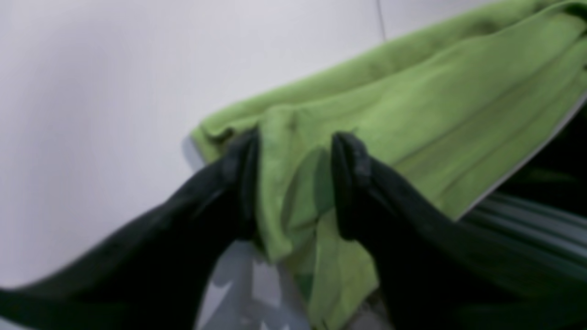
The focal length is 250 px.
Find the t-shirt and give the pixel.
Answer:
[435, 104]

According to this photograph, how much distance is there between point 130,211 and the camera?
10.4 cm

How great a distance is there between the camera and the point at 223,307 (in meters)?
0.134
